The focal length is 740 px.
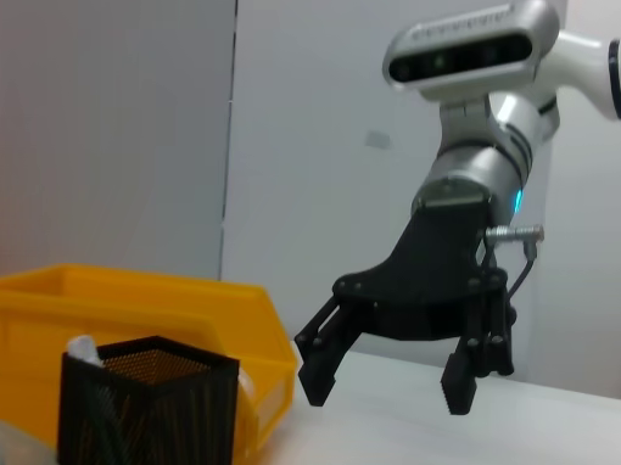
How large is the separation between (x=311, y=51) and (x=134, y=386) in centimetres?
64.0

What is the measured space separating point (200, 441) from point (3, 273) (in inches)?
11.93

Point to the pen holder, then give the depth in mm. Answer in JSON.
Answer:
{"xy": [147, 438], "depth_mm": 372}

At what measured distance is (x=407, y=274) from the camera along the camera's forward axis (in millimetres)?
415

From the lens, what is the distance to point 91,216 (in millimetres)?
723

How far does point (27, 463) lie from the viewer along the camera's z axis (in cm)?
40.6

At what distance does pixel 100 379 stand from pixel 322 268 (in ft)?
1.898

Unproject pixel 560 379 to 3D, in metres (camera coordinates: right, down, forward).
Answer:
(0.909, 0.535, 2.714)

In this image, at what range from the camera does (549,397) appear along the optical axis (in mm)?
785

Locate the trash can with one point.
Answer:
(166, 304)

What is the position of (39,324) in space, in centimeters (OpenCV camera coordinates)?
(-18.6, 6.3, 50.9)

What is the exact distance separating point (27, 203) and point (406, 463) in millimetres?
382

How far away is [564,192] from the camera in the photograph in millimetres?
2647

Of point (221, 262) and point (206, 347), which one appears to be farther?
point (221, 262)

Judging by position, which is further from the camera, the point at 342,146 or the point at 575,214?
the point at 575,214

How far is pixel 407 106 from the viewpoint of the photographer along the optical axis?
90.0 cm

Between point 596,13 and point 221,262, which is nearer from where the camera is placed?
point 221,262

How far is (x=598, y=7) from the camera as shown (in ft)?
7.877

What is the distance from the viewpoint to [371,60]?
90.8cm
